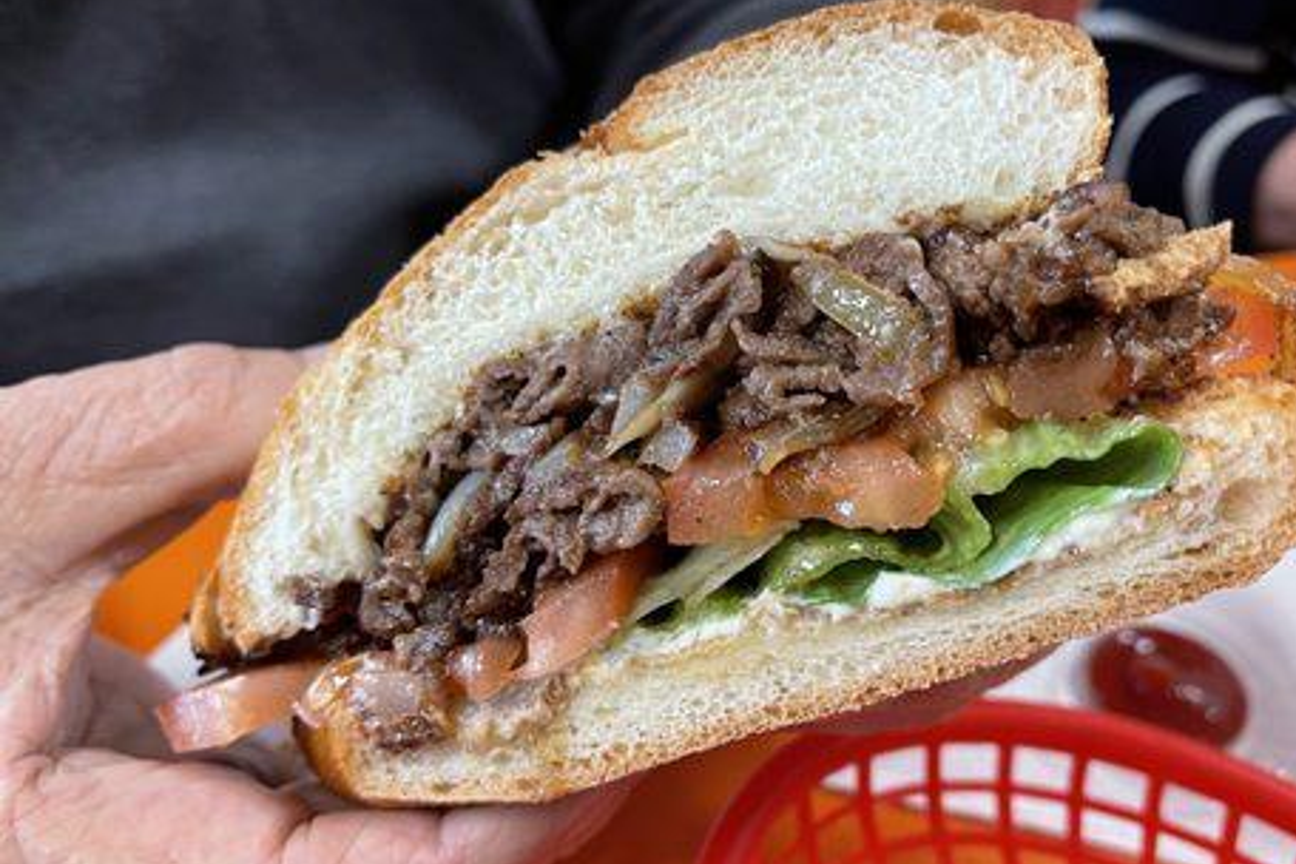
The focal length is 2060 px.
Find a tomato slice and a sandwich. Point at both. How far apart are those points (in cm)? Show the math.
Tomato slice: pixel (234, 706), depth: about 24.2 cm
Sandwich: pixel (757, 427), depth: about 24.3 cm
Offset in the image plane: about 7.0 cm
Depth offset = 24.3 - 24.2 = 0.1 cm
Distance = sqrt(offset in the image plane^2 + depth offset^2) = sqrt(7.0^2 + 0.1^2) = 7.0 cm
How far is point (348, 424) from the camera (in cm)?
24.1
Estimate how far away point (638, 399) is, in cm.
24.1
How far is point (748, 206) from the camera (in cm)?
24.4
